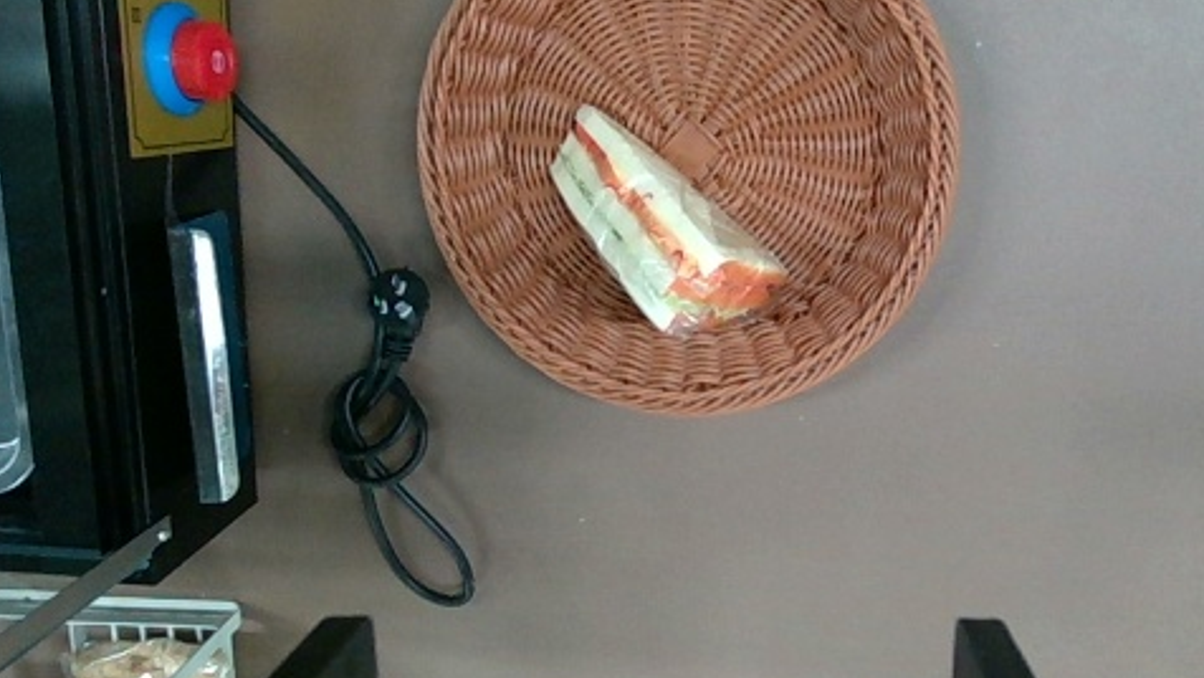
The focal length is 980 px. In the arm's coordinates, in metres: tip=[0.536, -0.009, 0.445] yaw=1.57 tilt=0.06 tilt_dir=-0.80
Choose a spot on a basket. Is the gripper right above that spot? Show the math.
Basket: at (813, 3)
Going straight down, the gripper lands at: (744, 281)
Offset right in the image ≈ 0.038 m
Offset up in the image ≈ 0.145 m
Image right, in the arm's axes = (cos(yaw), sin(yaw)) = (cos(1.57), sin(1.57)) = (0.001, 1.000)
Image up, in the arm's axes = (-sin(yaw), cos(yaw)) = (-1.000, 0.001)
Move = offset right × image right + offset up × image up = 0.038 × (0.001, 1.000) + 0.145 × (-1.000, 0.001) = (-0.145, 0.038) m
Target = tip + move = (0.536, -0.009) + (-0.145, 0.038) = (0.391, 0.029) m
Length of the move = √((-0.145)² + 0.038²) = 0.150 m
Lined up (within 0.02 m)? 0.150 ≥ 0.02, so no
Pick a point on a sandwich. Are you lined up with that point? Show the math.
Sandwich: at (663, 226)
Going straight down, the gripper lands at: (744, 281)
Offset right in the image ≈ -0.039 m
Offset up in the image ≈ 0.031 m
Image right, in the arm's axes = (cos(yaw), sin(yaw)) = (cos(1.57), sin(1.57)) = (0.001, 1.000)
Image up, in the arm's axes = (-sin(yaw), cos(yaw)) = (-1.000, 0.001)
Move = offset right × image right + offset up × image up = -0.039 × (0.001, 1.000) + 0.031 × (-1.000, 0.001) = (-0.031, -0.039) m
Target = tip + move = (0.536, -0.009) + (-0.031, -0.039) = (0.505, -0.048) m
Length of the move = √((-0.031)² + (-0.039)²) = 0.050 m
Lined up (within 0.02 m)? 0.050 ≥ 0.02, so no
